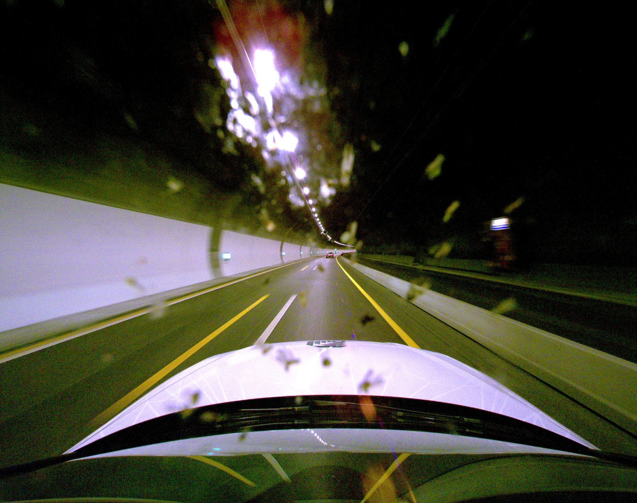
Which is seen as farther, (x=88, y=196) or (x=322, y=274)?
(x=322, y=274)

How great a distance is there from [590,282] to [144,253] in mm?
16615

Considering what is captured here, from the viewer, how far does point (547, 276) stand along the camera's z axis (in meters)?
10.5

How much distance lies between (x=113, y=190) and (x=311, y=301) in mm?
6846

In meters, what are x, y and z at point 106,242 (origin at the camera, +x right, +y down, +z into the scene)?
(-6.71, -0.23, 7.39)

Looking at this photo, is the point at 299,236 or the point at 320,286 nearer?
the point at 320,286

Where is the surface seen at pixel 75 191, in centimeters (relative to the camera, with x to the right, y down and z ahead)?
(-648, -150, 625)

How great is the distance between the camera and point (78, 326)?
16.3ft

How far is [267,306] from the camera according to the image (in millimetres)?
6712

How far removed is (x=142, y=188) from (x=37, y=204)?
2.84 m

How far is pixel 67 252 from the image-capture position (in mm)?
6299

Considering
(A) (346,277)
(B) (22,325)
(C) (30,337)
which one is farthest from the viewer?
(A) (346,277)

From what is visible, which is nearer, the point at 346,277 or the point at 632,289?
the point at 632,289

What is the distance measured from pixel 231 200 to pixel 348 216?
31.5 m

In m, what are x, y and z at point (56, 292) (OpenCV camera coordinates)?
(-6.63, 1.03, 5.92)

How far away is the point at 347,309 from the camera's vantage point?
20.5 ft

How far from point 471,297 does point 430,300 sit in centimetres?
292

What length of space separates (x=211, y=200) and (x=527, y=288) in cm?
1458

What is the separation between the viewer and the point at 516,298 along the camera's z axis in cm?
741

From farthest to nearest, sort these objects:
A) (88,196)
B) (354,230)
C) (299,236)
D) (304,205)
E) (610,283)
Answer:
(354,230) → (299,236) → (304,205) → (610,283) → (88,196)

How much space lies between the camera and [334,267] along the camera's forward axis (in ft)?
76.8

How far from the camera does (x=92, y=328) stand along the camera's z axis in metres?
4.90

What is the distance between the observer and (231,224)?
1629 cm
